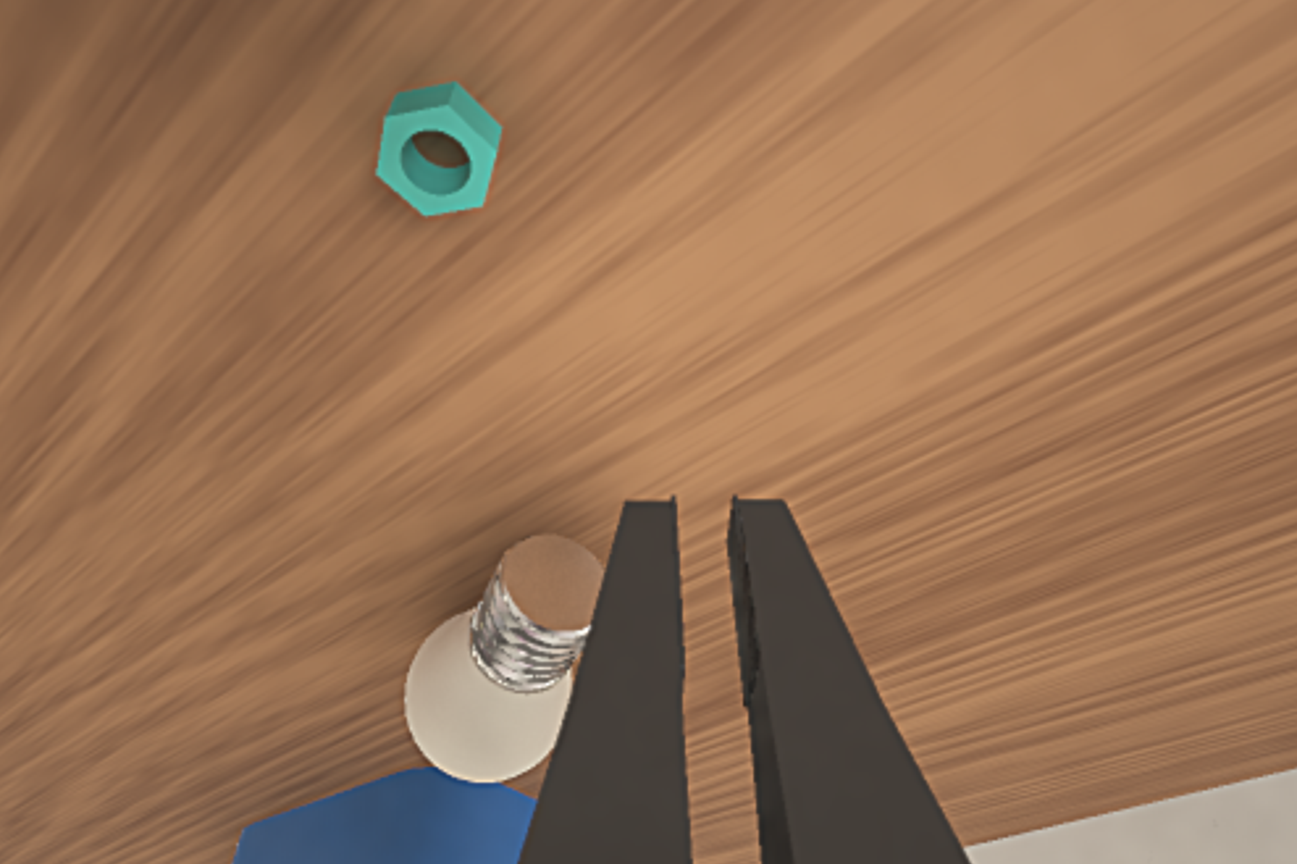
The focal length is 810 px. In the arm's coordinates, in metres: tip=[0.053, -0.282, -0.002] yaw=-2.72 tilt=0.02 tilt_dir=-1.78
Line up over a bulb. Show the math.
Bulb: at (505, 663)
Going straight down, the gripper lands at: (682, 318)
Gap right in the picture ≈ -0.037 m
Gap up in the picture ≈ -0.068 m
Picture right, in the arm's axes = (cos(yaw), sin(yaw)) = (cos(-2.72), sin(-2.72)) = (-0.912, -0.409)
Picture up, in the arm's axes = (-sin(yaw), cos(yaw)) = (0.409, -0.912)
Move = gap right × picture right + gap up × picture up = -0.037 × (-0.912, -0.409) + (-0.068) × (0.409, -0.912) = (0.006, 0.077) m
Goal = tip + move = (0.053, -0.282) + (0.006, 0.077) = (0.059, -0.205) m
Length of the move = √(0.006² + 0.077²) = 0.077 m
Lined up before the move (within 0.02 m)? 0.077 ≥ 0.02, so no
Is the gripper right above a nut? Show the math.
Nut: at (424, 174)
Going straight down, the gripper lands at: (682, 318)
Gap right in the picture ≈ -0.042 m
Gap up in the picture ≈ 0.032 m
Picture right, in the arm's axes = (cos(yaw), sin(yaw)) = (cos(-2.72), sin(-2.72)) = (-0.912, -0.409)
Picture up, in the arm's axes = (-sin(yaw), cos(yaw)) = (0.409, -0.912)
Move = gap right × picture right + gap up × picture up = -0.042 × (-0.912, -0.409) + 0.032 × (0.409, -0.912) = (0.051, -0.012) m
Goal = tip + move = (0.053, -0.282) + (0.051, -0.012) = (0.104, -0.294) m
Length of the move = √(0.051² + (-0.012)²) = 0.052 m
Lined up (within 0.02 m)? 0.052 ≥ 0.02, so no
